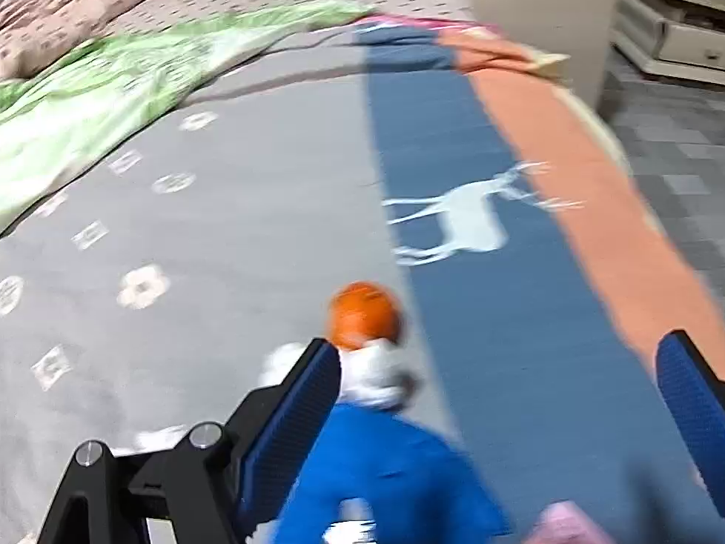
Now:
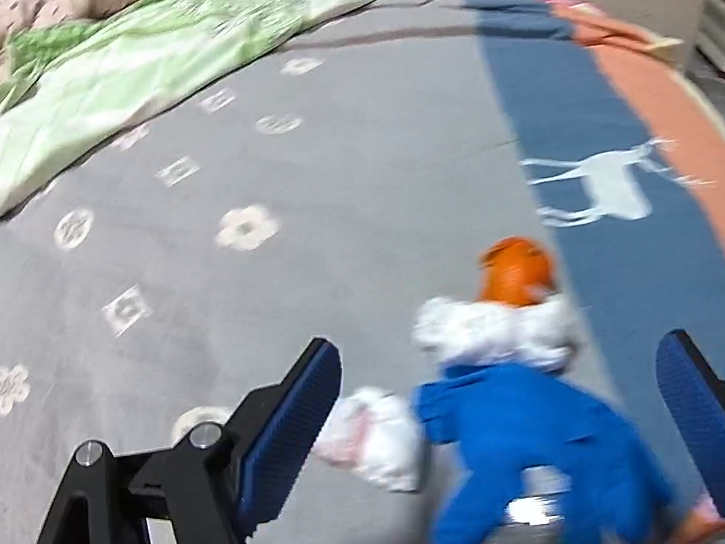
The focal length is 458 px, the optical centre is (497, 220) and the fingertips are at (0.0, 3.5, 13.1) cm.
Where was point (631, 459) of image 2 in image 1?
[448, 493]
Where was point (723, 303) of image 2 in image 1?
[580, 328]
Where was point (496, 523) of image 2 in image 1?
out of view
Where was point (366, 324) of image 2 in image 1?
[237, 371]
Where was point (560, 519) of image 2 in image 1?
out of view
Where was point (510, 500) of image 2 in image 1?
[327, 527]
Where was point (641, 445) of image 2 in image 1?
[473, 477]
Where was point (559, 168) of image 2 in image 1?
[419, 205]
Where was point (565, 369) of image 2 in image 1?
[402, 406]
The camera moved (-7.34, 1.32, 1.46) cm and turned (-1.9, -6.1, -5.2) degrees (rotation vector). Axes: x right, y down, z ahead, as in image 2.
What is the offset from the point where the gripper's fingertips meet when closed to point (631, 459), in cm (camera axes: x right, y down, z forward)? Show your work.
In image 1: (448, 493)
Lens distortion: too large to triangulate
Estimated depth ≈ 17.8 cm
Right of the camera ≈ 6.0 cm
Down from the camera ≈ 10.7 cm
Offset = (right, down, depth) − fingertips = (6.0, 10.7, 17.8) − (0.0, 3.5, 13.1) = (6.0, 7.2, 4.7) cm
Is that point where the fingertips would close? no
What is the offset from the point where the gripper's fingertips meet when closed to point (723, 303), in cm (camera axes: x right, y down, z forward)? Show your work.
In image 1: (580, 328)
Lens distortion: too large to triangulate
Estimated depth ≈ 27.9 cm
Right of the camera ≈ 15.3 cm
Down from the camera ≈ 5.6 cm
Offset = (right, down, depth) − fingertips = (15.3, 5.6, 27.9) − (0.0, 3.5, 13.1) = (15.3, 2.1, 14.8) cm
Is that point where the fingertips would close? no
